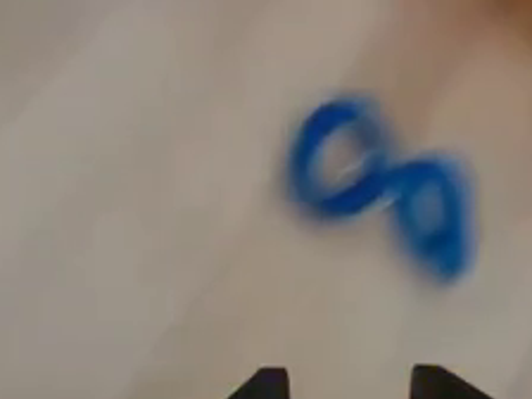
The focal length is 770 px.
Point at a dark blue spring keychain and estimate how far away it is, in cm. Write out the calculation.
Pixel: (423, 184)
Edge pixels: (295, 136), (472, 224)
Apparent span = sqrt((472 - 295)**2 + (224 - 136)**2) = 198 px
Actual span ~ 9.0 cm
Distance from the camera = focal length * actual span / apparent span = 770 * 9.0 / 198 = 35.0 cm
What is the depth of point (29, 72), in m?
0.300
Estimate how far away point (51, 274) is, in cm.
28.4
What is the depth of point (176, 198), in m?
0.310
